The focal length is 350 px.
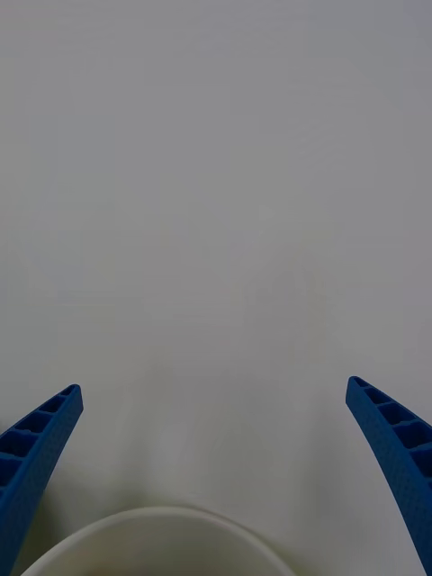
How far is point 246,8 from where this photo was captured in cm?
23.9

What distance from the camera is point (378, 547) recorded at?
221 millimetres

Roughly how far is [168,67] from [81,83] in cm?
6.4

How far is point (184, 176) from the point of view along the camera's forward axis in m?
0.236

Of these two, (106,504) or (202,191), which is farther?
(106,504)

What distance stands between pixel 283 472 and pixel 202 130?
23.4 cm

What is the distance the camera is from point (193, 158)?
237 millimetres

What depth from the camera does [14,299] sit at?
25.0cm

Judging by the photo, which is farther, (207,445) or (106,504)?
(106,504)

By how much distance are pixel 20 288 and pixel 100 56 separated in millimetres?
174

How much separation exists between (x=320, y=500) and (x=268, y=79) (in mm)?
280

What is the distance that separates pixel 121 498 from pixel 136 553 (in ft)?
0.120

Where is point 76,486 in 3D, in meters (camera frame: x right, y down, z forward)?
(-0.102, 0.146, 0.259)

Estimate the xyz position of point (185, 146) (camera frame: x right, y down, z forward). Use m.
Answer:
(-0.020, -0.096, 0.238)

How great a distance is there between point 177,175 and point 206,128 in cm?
3.9

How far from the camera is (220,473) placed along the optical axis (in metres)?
0.232

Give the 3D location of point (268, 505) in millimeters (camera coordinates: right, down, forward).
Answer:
(35, 141, 228)

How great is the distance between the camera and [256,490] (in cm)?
22.9

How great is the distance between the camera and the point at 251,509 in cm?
22.9

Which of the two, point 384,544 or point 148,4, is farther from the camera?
point 148,4

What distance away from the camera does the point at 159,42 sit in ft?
0.799
